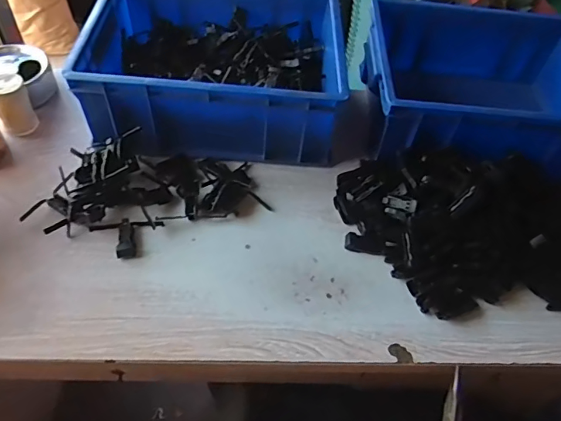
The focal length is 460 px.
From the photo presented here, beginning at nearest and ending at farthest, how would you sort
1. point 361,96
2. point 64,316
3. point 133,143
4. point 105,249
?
1. point 64,316
2. point 105,249
3. point 133,143
4. point 361,96

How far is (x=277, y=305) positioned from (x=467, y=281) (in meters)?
0.223

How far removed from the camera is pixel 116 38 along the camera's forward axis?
0.663 m

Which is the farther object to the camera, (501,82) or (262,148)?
(501,82)

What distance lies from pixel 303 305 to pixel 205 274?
11.7cm

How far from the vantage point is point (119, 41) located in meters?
0.666

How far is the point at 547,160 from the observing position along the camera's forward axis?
0.631 meters

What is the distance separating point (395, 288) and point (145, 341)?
28.2cm

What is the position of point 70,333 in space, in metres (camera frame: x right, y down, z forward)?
(-0.212, 0.124, 0.480)

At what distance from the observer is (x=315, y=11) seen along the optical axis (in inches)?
28.02

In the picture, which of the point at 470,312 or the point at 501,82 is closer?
the point at 470,312

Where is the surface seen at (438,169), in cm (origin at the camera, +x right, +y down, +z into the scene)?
(20.2, -5.3, 58.3)

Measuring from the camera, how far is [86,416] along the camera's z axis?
1068mm

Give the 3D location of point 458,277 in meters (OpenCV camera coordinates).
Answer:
(0.208, 0.078, 0.537)

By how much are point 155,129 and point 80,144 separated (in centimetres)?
11.9

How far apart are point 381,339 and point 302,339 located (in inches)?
3.42

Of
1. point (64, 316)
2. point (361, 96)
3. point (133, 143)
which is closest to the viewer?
point (64, 316)

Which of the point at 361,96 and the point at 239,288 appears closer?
the point at 239,288

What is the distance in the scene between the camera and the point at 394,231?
1.842 ft

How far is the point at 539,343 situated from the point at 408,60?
19.35 inches

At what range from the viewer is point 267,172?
0.631m

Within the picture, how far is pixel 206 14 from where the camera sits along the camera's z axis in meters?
0.717

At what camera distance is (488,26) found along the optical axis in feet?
2.302
